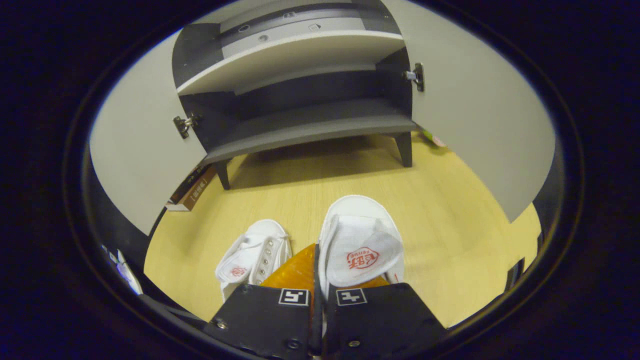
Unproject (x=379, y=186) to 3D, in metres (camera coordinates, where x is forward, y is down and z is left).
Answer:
(0.311, 0.005, -0.119)

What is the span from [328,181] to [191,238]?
0.387 m

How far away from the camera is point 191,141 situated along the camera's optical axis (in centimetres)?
25.5

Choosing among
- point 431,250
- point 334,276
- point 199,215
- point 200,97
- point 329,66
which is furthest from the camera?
point 329,66

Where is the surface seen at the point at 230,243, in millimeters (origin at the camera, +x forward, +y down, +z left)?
(265, 135, 182)

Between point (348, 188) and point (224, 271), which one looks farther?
point (348, 188)

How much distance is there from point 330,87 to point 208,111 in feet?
1.334

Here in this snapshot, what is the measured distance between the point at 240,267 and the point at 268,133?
0.297m

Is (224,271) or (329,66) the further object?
(329,66)

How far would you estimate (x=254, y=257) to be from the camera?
0.175 metres

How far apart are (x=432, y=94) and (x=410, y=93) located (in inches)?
3.07

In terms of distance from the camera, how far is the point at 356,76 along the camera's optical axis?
17.01 inches

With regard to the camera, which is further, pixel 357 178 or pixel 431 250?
pixel 357 178

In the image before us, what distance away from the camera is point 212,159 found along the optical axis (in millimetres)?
302

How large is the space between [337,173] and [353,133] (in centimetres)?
12.8

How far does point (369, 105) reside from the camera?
0.370m

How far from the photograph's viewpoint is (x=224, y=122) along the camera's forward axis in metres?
0.389

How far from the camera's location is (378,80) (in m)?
0.424

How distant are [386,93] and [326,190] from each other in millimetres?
372

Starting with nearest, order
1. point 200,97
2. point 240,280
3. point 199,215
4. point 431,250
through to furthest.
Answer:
point 240,280, point 431,250, point 200,97, point 199,215

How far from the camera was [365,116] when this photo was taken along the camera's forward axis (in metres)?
0.304

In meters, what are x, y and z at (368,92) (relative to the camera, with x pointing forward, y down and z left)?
(0.456, -0.360, -0.165)

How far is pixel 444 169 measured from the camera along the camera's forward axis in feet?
0.988
